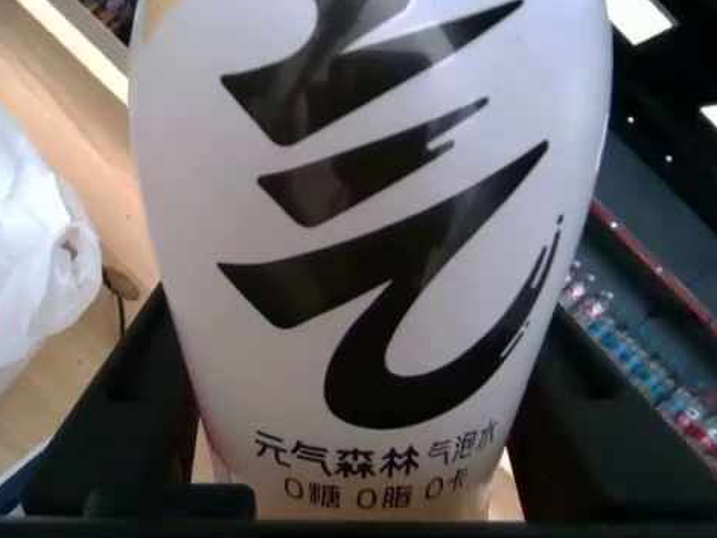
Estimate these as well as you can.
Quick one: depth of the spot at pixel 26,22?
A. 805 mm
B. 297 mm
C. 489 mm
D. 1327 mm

C. 489 mm

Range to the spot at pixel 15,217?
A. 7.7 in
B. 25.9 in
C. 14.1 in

C. 14.1 in

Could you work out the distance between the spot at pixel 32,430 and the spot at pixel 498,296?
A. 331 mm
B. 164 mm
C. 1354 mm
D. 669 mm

A. 331 mm

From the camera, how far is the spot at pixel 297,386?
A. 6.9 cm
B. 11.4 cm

A. 6.9 cm

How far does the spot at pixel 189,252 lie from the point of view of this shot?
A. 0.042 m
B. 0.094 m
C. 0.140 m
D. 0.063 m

D. 0.063 m

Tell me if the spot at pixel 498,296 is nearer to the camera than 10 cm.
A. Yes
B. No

A. Yes

